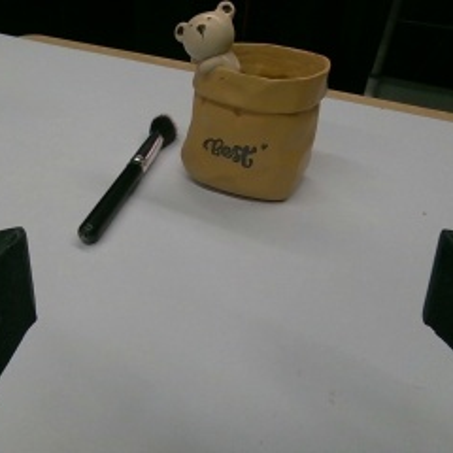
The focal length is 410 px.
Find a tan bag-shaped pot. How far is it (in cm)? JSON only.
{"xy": [246, 150], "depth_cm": 23.5}
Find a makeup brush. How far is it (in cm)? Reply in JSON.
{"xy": [161, 138], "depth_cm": 30.5}
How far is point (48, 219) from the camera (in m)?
0.240
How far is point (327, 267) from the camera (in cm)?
21.0
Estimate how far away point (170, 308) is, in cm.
18.6
